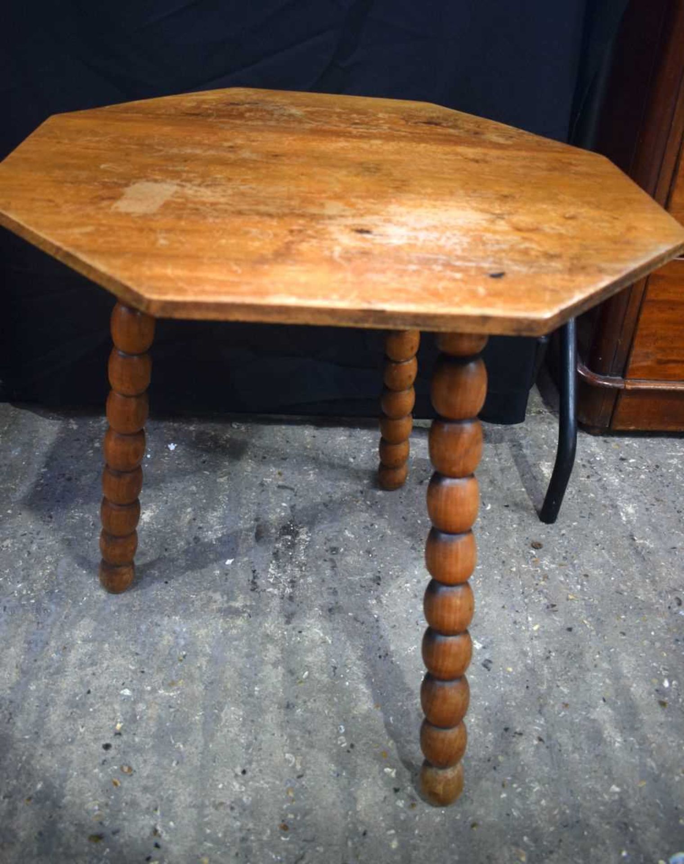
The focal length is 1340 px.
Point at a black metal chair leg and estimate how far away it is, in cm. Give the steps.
Position in the image: (563, 427)
Edge pixels: (553, 522), (573, 318)
Span in pixels = √((573 - 553)² + (522 - 318)²) = 205 px
Physical span ≈ 28.0 cm
Distance from the camera = focal length × physical span / span in pixels = 1340 × 28.0 / 205 = 183.0 cm
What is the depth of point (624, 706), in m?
1.58
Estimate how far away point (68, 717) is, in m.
1.52
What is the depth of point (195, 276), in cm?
121.0
